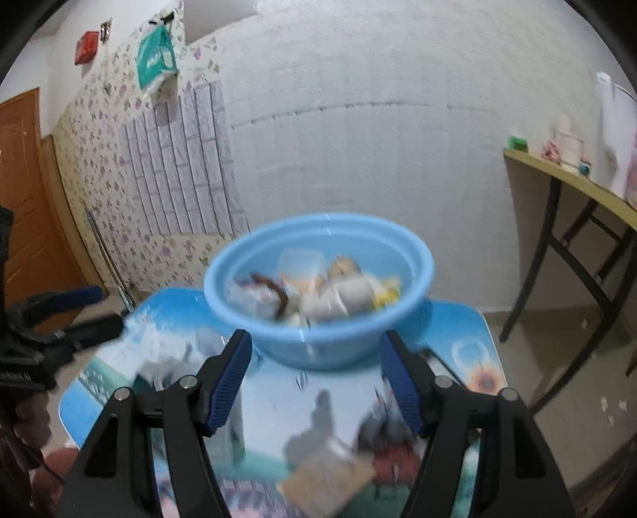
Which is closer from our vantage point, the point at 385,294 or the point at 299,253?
the point at 385,294

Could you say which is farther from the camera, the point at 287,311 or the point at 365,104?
the point at 365,104

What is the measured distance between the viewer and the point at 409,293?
0.194 m

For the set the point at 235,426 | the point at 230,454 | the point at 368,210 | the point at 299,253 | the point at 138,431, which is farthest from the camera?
the point at 368,210

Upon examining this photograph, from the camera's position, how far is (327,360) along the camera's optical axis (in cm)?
22.3

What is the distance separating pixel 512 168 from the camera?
53.4 centimetres

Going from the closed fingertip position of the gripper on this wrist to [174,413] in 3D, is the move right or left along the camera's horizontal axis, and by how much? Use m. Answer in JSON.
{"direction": "left", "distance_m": 0.043}

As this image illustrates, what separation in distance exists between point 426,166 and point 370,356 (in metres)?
0.609

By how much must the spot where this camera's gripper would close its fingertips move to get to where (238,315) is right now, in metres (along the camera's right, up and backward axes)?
(-0.065, -0.002, -0.063)

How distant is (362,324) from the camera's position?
169 mm

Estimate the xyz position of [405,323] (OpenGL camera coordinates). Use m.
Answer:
(0.113, -0.069, -0.289)

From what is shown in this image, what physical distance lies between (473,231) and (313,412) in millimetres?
768

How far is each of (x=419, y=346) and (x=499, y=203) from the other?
0.670m

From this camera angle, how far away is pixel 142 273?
1215 mm

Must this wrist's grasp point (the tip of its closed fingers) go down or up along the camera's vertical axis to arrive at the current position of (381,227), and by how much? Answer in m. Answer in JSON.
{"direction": "up", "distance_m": 0.094}

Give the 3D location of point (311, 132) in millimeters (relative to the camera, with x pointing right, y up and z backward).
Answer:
(-13, 405, -649)

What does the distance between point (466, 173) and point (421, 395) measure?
75.6cm

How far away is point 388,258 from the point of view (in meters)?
0.317

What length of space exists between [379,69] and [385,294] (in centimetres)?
66.4

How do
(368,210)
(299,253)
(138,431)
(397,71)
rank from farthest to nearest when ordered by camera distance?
(368,210) > (397,71) > (299,253) > (138,431)

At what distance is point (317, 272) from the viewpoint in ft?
0.977

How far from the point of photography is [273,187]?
77.5cm

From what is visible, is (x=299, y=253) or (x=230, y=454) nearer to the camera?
(x=230, y=454)

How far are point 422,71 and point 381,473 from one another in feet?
2.706

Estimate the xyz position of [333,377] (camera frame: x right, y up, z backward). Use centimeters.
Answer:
(1.9, -11.3, -23.6)

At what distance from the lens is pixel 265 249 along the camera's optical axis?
1.160 ft

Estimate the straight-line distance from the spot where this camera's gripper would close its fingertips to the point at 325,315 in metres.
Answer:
0.038
